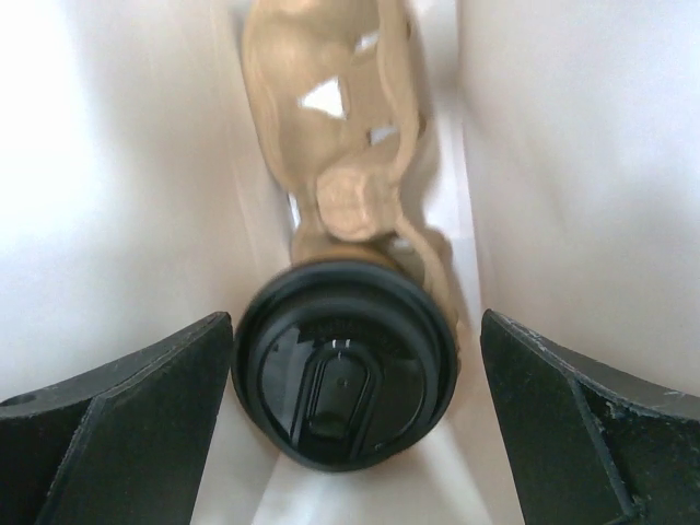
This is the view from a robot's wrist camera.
The distance from the camera to the spot at column 60, row 478 is 6.5 cm.
The range offset of the spot at column 487, row 353 beyond the spot at column 174, row 343 is 3.0 cm.
Measured from the camera, the closer of the spot at column 623, row 492 and the spot at column 171, row 348 is the spot at column 623, row 492.
The direct distance between the spot at column 623, row 492 and the spot at column 574, row 497 works out to 1.8 cm.
The spot at column 174, row 343 and the spot at column 85, row 405 are 3.9 cm apart.
Relative to the camera, the spot at column 85, row 405 sits at a depth of 7.1 cm.
